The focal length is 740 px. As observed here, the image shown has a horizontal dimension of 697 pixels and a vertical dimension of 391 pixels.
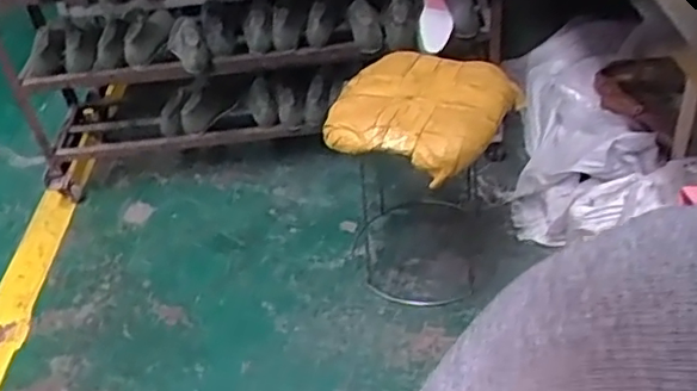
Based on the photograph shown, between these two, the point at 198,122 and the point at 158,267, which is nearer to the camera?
the point at 158,267

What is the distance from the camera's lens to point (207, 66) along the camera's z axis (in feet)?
6.327

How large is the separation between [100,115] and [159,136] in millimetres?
258

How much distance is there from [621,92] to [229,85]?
1024mm

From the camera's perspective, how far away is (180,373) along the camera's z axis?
1.549 m

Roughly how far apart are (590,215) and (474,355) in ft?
4.701

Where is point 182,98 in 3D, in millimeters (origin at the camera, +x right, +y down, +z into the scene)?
(-475, -278, 2113)

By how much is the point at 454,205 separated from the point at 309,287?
44.2cm

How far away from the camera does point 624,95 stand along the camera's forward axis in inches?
67.70

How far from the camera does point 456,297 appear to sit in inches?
65.32

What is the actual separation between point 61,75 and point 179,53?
0.984 ft

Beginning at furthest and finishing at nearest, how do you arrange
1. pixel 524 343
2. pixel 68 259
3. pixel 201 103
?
pixel 201 103 > pixel 68 259 > pixel 524 343

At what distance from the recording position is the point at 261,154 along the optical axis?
2115mm

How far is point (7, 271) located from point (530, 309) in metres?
1.833

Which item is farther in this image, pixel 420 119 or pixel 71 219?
pixel 71 219

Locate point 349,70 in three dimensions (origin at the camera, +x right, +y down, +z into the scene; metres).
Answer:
(0.002, -0.343, 2.036)

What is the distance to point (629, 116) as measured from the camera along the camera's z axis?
1.691 m

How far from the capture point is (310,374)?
60.06 inches

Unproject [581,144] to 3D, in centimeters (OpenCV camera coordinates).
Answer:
(52.9, -11.5, 167.6)

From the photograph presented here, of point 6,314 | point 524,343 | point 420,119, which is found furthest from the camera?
point 6,314

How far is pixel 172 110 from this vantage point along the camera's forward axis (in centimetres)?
212.2

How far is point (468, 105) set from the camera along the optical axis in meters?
1.459

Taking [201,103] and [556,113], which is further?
[201,103]
